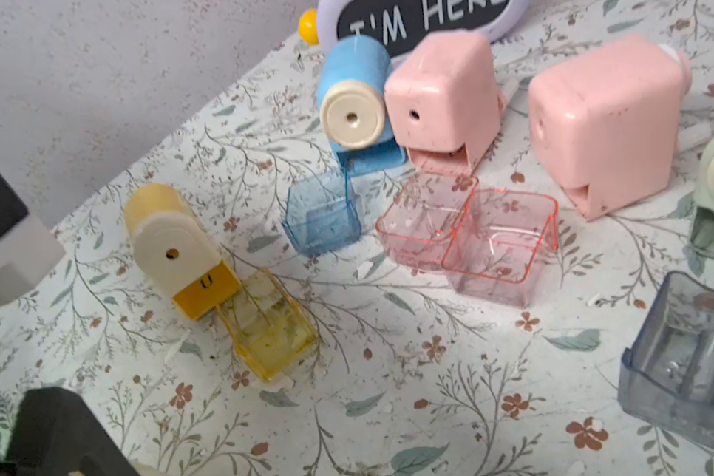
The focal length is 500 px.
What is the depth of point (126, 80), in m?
0.621
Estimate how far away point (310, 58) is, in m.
0.595
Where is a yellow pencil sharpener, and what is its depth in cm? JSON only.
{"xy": [174, 249], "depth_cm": 34.1}
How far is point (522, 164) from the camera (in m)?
0.364
